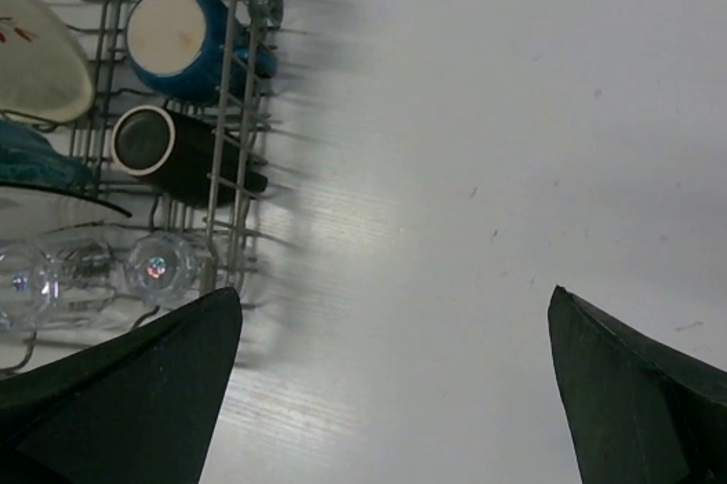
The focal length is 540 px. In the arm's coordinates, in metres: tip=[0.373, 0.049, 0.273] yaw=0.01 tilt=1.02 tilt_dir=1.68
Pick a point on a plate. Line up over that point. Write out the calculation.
Plate: at (24, 66)
Where the gripper would land: (464, 306)
Offset right in the picture ≈ -0.324 m
Offset up in the picture ≈ 0.177 m
Picture right, in the arm's axes = (cos(yaw), sin(yaw)) = (cos(0.01), sin(0.01)) = (1.000, 0.010)
Picture up, in the arm's axes = (-sin(yaw), cos(yaw)) = (-0.010, 1.000)
Move = offset right · picture right + offset up · picture up = -0.324 · (1.000, 0.010) + 0.177 · (-0.010, 1.000) = (-0.326, 0.174) m
New position = tip + move = (0.373, 0.049) + (-0.326, 0.174) = (0.047, 0.223) m
Length of the move = √((-0.326)² + 0.174²) = 0.370 m
Lined up before the move (within 0.02 m)? 0.370 ≥ 0.02, so no
